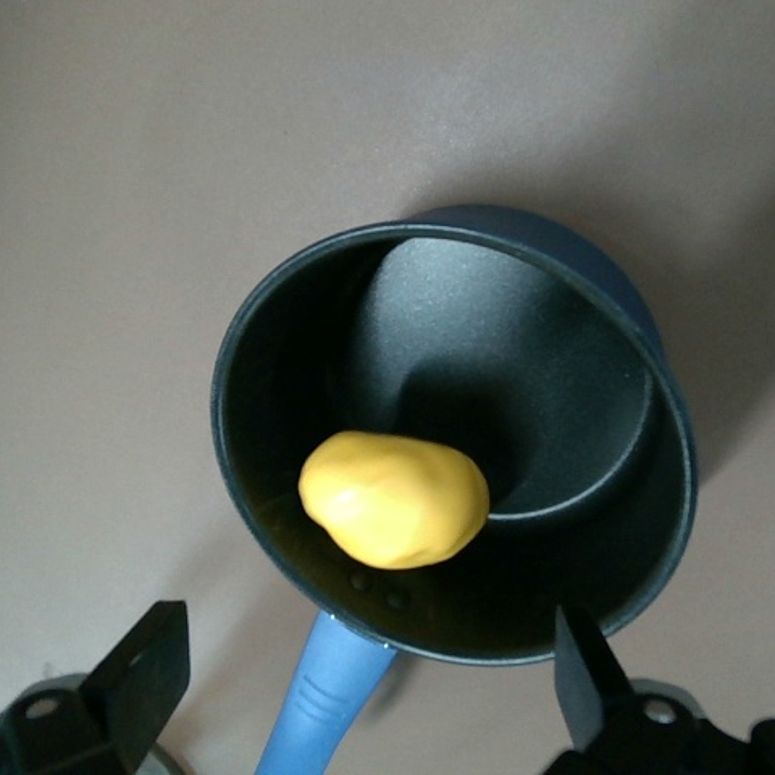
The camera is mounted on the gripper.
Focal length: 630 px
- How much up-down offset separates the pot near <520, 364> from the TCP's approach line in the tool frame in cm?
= up 5.8
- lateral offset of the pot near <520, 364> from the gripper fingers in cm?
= right 5.6
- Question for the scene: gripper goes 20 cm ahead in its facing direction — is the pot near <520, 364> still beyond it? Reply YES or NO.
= NO
